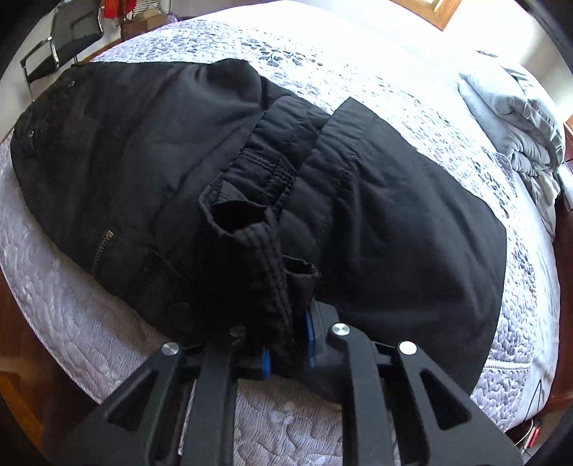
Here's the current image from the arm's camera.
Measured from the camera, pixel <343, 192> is 120 millimetres away.
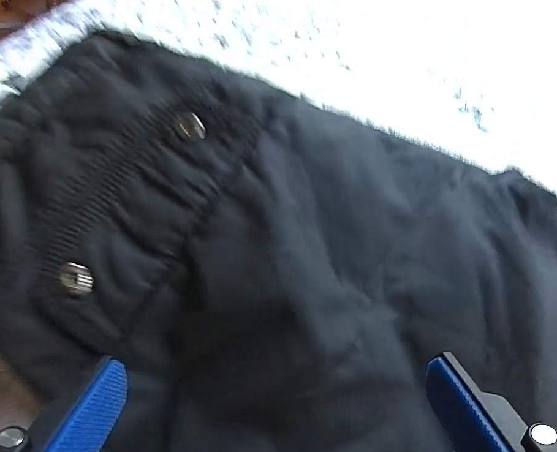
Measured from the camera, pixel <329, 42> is 387 millimetres away.
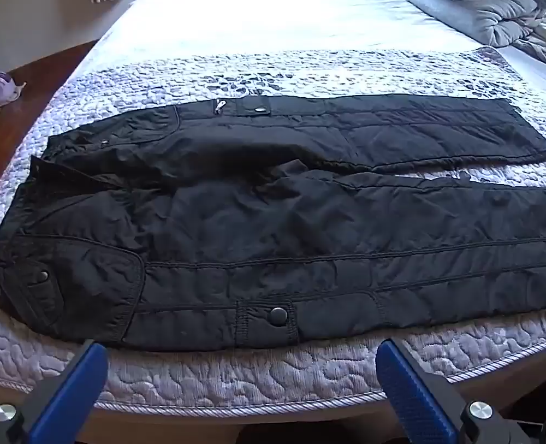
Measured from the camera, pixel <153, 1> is 1176 millimetres away.
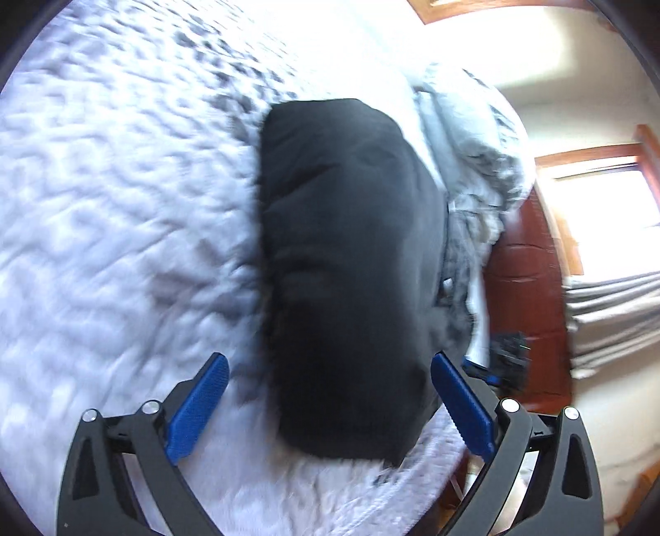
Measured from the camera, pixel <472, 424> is 70 millimetres away.
